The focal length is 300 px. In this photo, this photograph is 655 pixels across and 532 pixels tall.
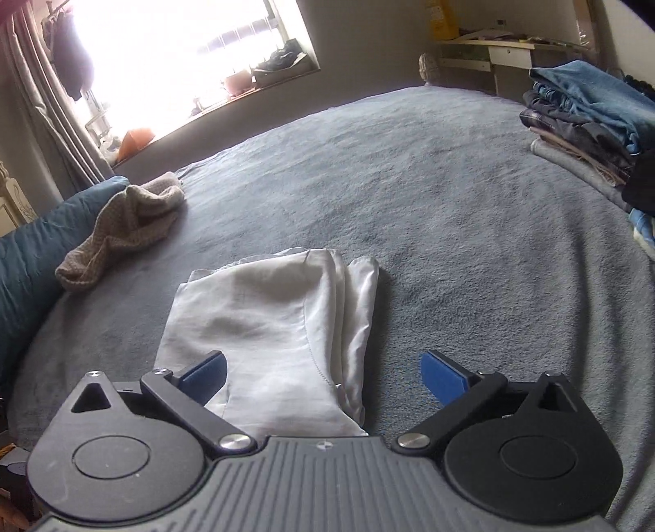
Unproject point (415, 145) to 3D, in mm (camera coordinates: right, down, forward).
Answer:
(174, -255, 520)

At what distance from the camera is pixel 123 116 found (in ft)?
6.085

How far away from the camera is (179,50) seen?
168.1cm

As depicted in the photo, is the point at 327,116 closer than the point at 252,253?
No

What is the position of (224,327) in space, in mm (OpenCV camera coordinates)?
(-99, 48, 291)

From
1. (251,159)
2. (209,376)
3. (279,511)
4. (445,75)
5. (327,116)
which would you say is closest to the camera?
(279,511)

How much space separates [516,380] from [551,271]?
12.0cm

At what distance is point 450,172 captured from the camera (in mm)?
409

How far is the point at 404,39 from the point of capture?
1.291 metres

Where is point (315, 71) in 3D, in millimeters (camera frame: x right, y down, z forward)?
(-50, -1175, 1431)

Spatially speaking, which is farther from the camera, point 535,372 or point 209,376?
point 535,372

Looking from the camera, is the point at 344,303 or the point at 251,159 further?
the point at 251,159

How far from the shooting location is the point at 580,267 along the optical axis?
0.705 ft

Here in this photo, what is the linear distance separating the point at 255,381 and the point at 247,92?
1.850m

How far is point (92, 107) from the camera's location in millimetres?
1659

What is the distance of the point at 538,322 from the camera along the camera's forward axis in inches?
7.92

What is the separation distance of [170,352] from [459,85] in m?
1.860

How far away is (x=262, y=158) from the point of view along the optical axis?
75.6 centimetres

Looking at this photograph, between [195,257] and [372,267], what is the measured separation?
1.000 feet

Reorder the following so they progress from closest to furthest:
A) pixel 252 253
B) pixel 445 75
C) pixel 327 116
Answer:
1. pixel 252 253
2. pixel 327 116
3. pixel 445 75

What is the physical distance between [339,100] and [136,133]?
128.0 centimetres

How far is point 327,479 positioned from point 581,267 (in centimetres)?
30.3

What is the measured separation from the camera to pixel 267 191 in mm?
567
